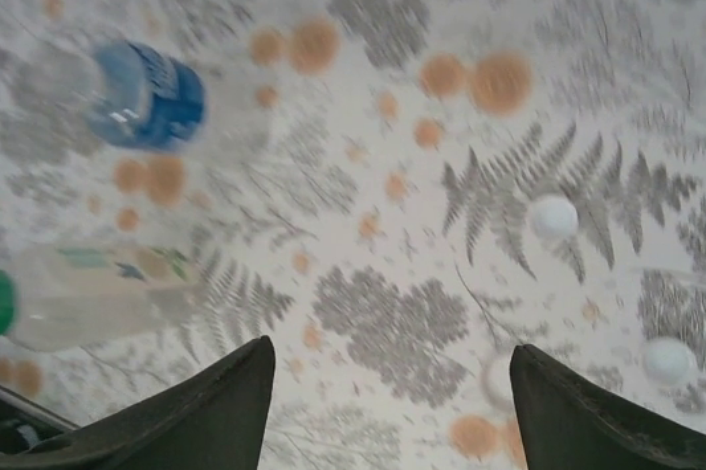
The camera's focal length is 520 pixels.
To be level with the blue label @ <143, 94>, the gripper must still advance 19.6 cm.
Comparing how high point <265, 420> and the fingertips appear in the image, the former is lower.
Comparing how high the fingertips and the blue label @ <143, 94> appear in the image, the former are lower.
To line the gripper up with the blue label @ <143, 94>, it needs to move 14.7 cm left.
